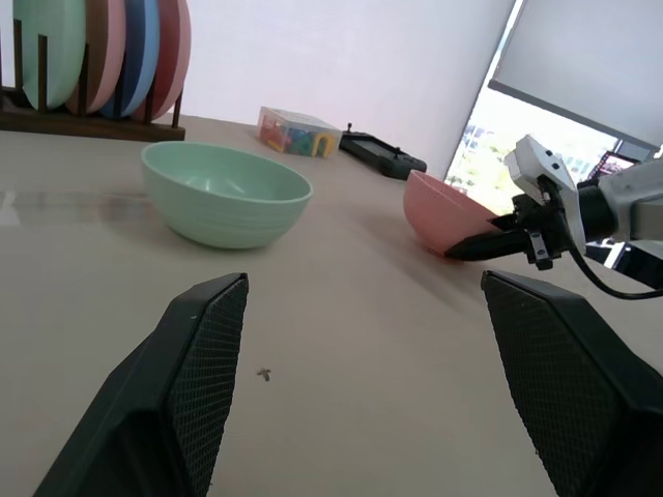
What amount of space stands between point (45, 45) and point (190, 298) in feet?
1.55

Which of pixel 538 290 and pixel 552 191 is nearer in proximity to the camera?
pixel 538 290

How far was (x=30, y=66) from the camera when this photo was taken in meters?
0.43

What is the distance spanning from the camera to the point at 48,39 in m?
0.42

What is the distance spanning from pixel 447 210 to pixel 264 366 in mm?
256

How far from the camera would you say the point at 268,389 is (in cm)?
19.8

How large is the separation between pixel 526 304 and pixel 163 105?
0.53 metres

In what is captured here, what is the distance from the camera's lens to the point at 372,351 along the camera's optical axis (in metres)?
0.25

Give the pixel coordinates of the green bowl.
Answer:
(227, 192)

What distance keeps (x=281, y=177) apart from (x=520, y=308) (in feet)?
1.04

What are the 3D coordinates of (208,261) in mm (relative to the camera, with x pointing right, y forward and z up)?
(-88, 294, -8)

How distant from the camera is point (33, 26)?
1.374 ft

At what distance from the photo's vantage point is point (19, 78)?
44.0 centimetres

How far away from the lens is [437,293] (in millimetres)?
349

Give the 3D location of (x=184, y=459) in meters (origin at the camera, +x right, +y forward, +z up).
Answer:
(-0.023, 0.063, -0.032)

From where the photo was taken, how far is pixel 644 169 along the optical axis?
13.24 inches

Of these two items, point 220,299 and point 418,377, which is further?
point 418,377

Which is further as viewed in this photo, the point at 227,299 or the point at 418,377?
the point at 418,377
